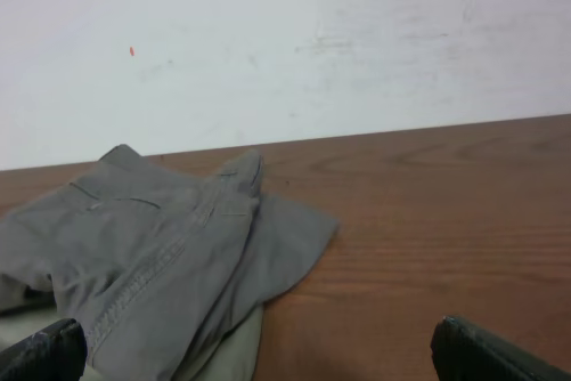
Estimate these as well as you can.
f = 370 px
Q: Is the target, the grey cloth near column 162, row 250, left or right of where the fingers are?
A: left
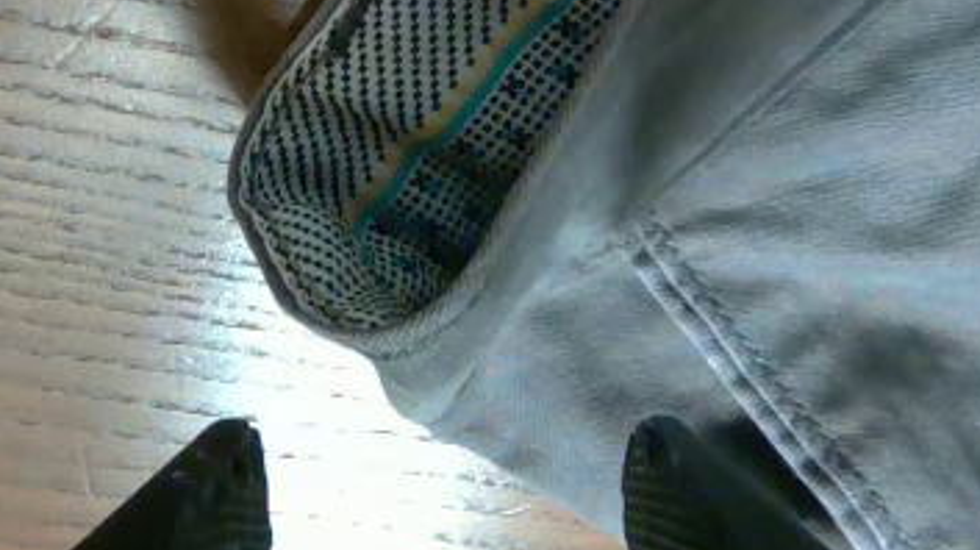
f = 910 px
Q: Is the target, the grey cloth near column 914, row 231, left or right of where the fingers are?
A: right
